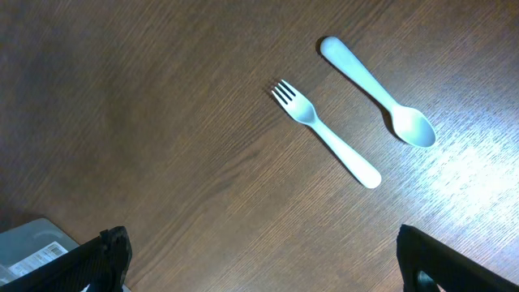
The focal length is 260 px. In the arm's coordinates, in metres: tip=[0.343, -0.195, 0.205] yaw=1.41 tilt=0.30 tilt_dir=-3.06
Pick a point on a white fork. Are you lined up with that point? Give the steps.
White fork: pixel (298, 106)
Where the gripper would land: (271, 150)
Offset right in the image ≈ 0.028 m
Offset up in the image ≈ 0.050 m
Image right, in the arm's axes = (cos(yaw), sin(yaw)) = (cos(1.41), sin(1.41)) = (0.160, 0.987)
Image up, in the arm's axes = (-sin(yaw), cos(yaw)) = (-0.987, 0.160)
Move = offset right · image right + offset up · image up = 0.028 · (0.160, 0.987) + 0.050 · (-0.987, 0.160) = (-0.045, 0.036) m
New position = tip + move = (0.343, -0.195) + (-0.045, 0.036) = (0.298, -0.159) m
Length of the move = √((-0.045)² + 0.036²) = 0.058 m
Lined up (within 0.02 m)? 0.058 ≥ 0.02, so no
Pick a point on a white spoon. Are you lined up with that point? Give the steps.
White spoon: pixel (413, 128)
Where the gripper would land: (271, 150)
Offset right in the image ≈ 0.154 m
Offset up in the image ≈ 0.028 m
Image right, in the arm's axes = (cos(yaw), sin(yaw)) = (cos(1.41), sin(1.41)) = (0.160, 0.987)
Image up, in the arm's axes = (-sin(yaw), cos(yaw)) = (-0.987, 0.160)
Move = offset right · image right + offset up · image up = 0.154 · (0.160, 0.987) + 0.028 · (-0.987, 0.160) = (-0.003, 0.156) m
New position = tip + move = (0.343, -0.195) + (-0.003, 0.156) = (0.340, -0.039) m
Length of the move = √((-0.003)² + 0.156²) = 0.156 m
Lined up (within 0.02 m)? 0.156 ≥ 0.02, so no
